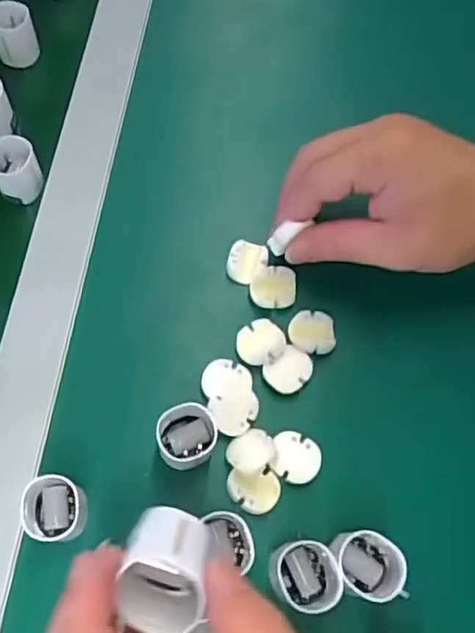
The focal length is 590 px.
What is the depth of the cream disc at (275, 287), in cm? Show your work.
Edges: (249, 287), (296, 287)
Real span ≈ 2.8 cm
Apparent span = 296 - 249 = 47 px
Distance = focal length × real span / apparent span = 590 × 2.8 / 47 = 35.1 cm
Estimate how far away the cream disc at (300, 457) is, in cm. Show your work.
Edges: (295, 431), (295, 485)
Real span ≈ 2.9 cm
Apparent span = 485 - 431 = 54 px
Distance = focal length × real span / apparent span = 590 × 2.9 / 54 = 31.7 cm
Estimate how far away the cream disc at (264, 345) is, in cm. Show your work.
Edges: (235, 342), (286, 342)
Real span ≈ 2.9 cm
Apparent span = 286 - 235 = 51 px
Distance = focal length × real span / apparent span = 590 × 2.9 / 51 = 33.5 cm
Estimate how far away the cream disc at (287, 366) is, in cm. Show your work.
Edges: (270, 387), (307, 354)
Real span ≈ 2.8 cm
Apparent span = √((307 - 270)² + (387 - 354)²) = 50 px
Distance = focal length × real span / apparent span = 590 × 2.8 / 50 = 33.0 cm
